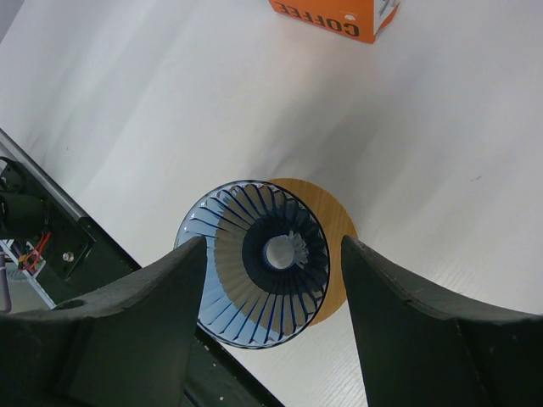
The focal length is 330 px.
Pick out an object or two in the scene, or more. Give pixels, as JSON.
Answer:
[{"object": "dripper", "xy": [247, 289]}]

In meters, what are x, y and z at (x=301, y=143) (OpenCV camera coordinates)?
(0.030, -0.070, 0.374)

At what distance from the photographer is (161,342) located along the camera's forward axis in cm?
9.1

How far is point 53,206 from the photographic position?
1.517 feet

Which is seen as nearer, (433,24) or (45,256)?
(433,24)

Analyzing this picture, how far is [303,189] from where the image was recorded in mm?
263

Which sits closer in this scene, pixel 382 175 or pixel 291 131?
pixel 382 175

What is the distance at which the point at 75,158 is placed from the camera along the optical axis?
47.0 centimetres

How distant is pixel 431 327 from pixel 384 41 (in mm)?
366

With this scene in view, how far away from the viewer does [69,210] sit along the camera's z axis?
46.2cm

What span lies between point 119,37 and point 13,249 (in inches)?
13.76

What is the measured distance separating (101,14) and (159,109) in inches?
7.27

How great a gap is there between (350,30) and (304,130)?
0.113 meters

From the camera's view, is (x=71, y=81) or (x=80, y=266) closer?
(x=80, y=266)

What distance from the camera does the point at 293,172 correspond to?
0.375m

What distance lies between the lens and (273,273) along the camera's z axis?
25.4 centimetres

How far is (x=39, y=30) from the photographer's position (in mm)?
507

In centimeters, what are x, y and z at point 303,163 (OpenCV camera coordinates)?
(3.1, -4.8, 37.2)
